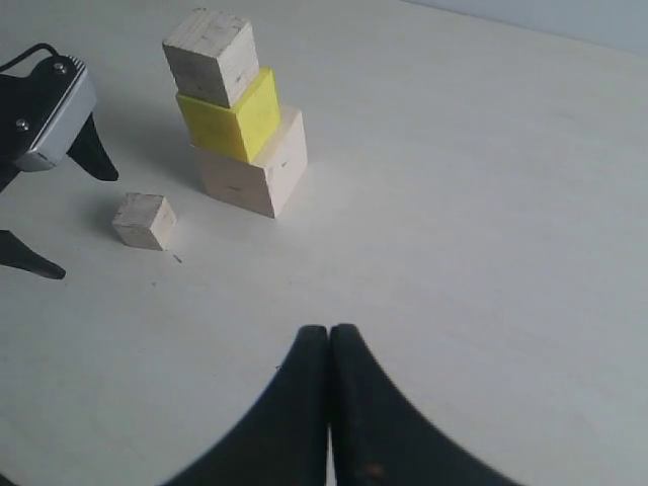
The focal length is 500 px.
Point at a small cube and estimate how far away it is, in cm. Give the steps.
Pixel: (145, 220)
Edges: (115, 217), (174, 224)
Apparent size = √((174 − 115)² + (224 − 217)²) = 59 px
Physical size ≈ 5.7 cm
Depth = focal length × physical size / apparent size = 500 × 5.7 / 59 = 48.3 cm
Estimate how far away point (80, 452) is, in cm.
39.9
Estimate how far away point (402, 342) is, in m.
0.430
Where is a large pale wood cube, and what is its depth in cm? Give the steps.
Pixel: (210, 50)
Edges: (163, 41), (258, 69)
Apparent size = √((258 − 163)² + (69 − 41)²) = 99 px
Physical size ≈ 7.6 cm
Depth = focal length × physical size / apparent size = 500 × 7.6 / 99 = 38.4 cm
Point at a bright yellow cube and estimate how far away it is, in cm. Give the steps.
Pixel: (235, 132)
Edges: (190, 135), (279, 108)
Apparent size = √((279 − 190)² + (135 − 108)²) = 93 px
Physical size ≈ 8.3 cm
Depth = focal length × physical size / apparent size = 500 × 8.3 / 93 = 44.6 cm
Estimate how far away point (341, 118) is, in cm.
58.9
